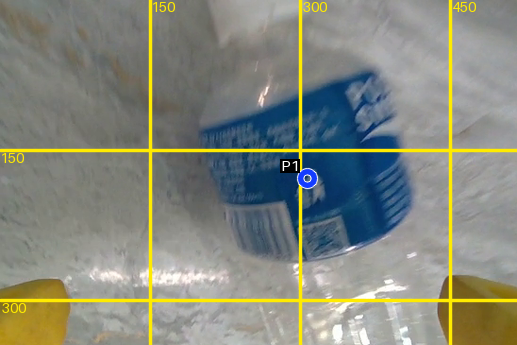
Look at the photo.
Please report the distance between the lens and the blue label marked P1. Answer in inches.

Around 3.8 in.

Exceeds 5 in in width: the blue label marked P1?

Nope.

